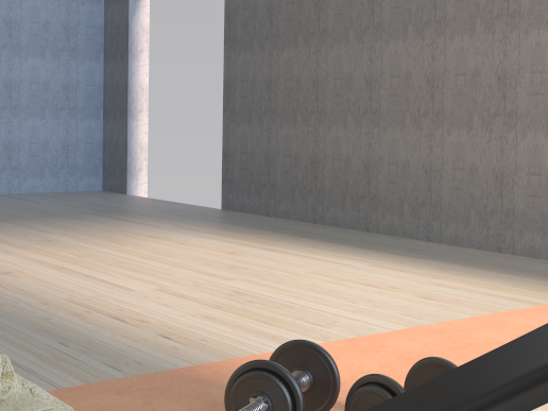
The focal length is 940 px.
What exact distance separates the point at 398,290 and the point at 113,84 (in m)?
4.99

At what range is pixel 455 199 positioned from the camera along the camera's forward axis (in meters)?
5.00

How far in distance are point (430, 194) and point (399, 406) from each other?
3912 mm

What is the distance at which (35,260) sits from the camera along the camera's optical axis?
14.1ft

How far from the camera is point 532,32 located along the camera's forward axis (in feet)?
14.9

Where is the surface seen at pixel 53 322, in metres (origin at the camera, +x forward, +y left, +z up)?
(3.05, 0.70, -0.37)

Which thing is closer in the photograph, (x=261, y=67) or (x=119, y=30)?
(x=261, y=67)

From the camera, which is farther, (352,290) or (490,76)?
(490,76)

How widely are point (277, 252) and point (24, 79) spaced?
3.97 m

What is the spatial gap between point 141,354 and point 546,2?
2.83m

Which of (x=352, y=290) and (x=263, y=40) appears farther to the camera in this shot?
(x=263, y=40)

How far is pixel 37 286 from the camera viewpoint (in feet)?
12.1

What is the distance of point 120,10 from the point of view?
7947mm

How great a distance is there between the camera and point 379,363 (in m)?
2.57

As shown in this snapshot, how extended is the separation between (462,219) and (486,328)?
6.55ft

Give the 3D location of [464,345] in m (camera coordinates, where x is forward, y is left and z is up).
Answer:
(2.78, -0.56, -0.41)

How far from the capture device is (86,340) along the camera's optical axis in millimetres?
2815

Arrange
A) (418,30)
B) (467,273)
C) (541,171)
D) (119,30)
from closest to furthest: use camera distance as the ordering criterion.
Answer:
(467,273) → (541,171) → (418,30) → (119,30)

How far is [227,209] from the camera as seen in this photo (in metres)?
6.75

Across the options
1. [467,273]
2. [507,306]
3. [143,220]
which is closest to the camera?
[507,306]

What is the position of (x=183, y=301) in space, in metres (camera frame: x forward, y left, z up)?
(3.42, 0.32, -0.34)

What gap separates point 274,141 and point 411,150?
129 cm

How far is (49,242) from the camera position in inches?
194
